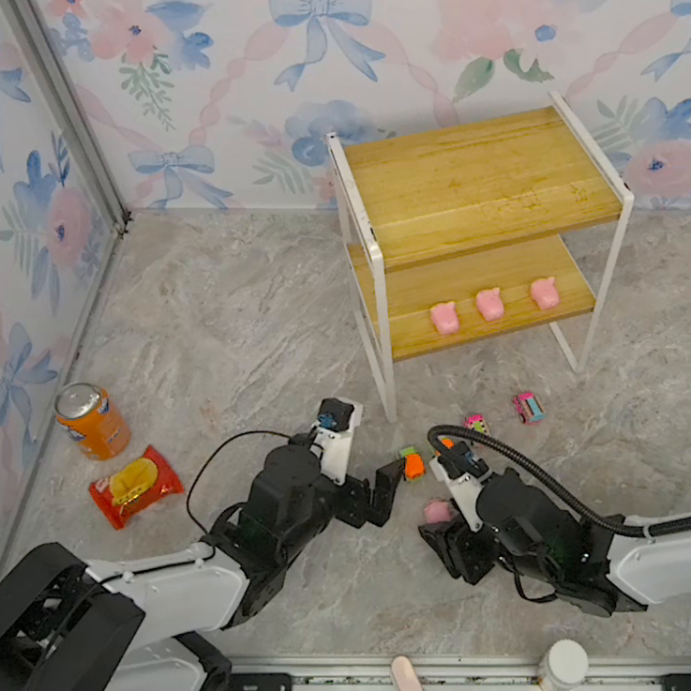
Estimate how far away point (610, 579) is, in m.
0.629
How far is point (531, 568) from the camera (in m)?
0.714
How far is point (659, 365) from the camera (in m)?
1.036
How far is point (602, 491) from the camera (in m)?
0.917
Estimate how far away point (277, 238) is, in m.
1.193
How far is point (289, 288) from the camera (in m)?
1.126
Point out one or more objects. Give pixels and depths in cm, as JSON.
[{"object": "wooden two-tier white-frame shelf", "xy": [458, 233], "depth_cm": 74.9}, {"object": "white bottle cap", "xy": [564, 666], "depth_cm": 71.6}]
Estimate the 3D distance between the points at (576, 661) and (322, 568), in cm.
31.2
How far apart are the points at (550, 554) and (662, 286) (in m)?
0.596
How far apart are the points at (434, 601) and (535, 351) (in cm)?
38.7
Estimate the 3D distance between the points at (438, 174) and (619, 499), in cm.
48.3
